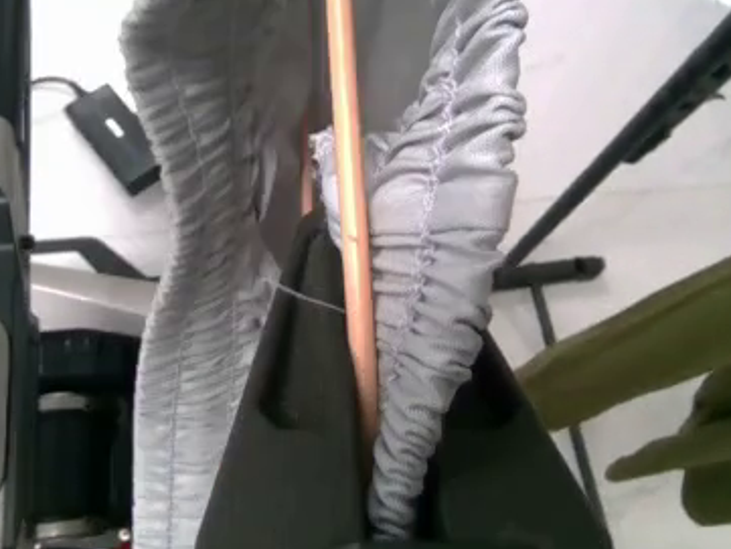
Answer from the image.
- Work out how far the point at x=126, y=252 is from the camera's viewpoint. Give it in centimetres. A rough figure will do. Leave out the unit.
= 111
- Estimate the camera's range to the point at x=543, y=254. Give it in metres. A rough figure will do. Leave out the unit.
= 1.22
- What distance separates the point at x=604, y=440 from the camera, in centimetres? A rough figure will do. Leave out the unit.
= 113
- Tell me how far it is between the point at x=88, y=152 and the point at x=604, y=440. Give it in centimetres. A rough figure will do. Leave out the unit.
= 103
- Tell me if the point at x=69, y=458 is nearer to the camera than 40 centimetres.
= no
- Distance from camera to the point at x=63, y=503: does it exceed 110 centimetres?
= no
